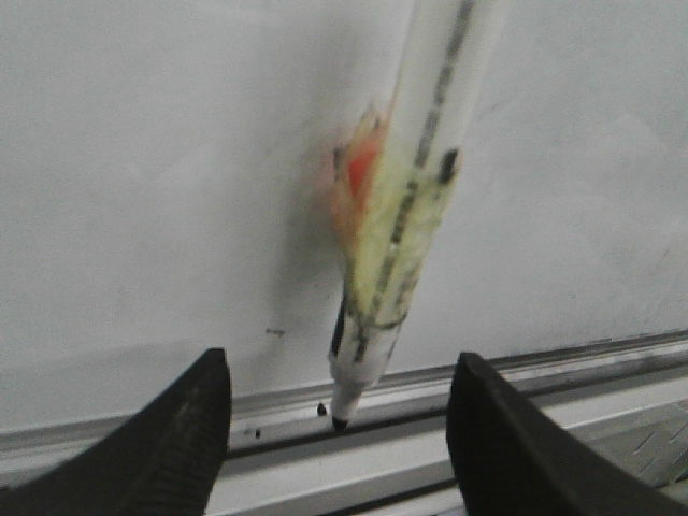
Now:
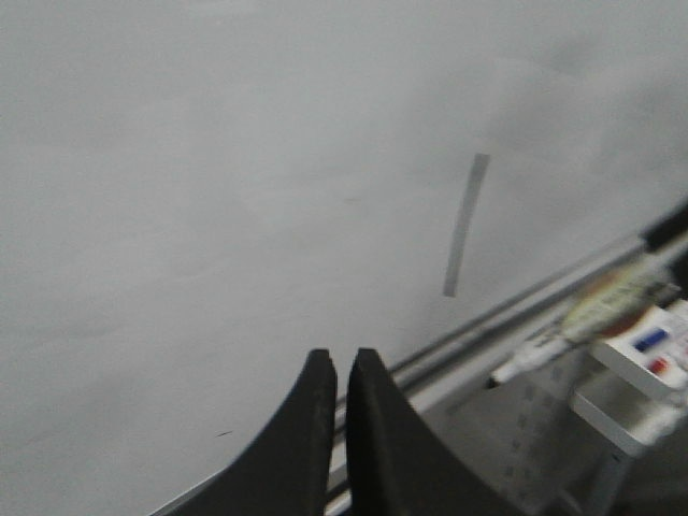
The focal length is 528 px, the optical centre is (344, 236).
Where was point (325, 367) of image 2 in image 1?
on the gripper
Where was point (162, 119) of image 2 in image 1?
out of view
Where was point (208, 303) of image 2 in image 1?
[362, 24]
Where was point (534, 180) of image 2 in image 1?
out of view
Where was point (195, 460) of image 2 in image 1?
[190, 360]
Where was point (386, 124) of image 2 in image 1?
out of view
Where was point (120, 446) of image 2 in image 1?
[73, 257]
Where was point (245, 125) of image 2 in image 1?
out of view
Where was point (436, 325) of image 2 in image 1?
[598, 318]
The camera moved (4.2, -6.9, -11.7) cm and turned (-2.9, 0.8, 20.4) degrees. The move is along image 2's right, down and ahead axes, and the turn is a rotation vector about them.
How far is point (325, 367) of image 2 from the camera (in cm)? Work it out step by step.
Match in image 1: it moves with the camera, so can't triangulate
Depth ~ 10.1 cm
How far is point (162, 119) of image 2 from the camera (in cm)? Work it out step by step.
Match in image 1: out of view, so can't triangulate
Depth ~ 17.1 cm
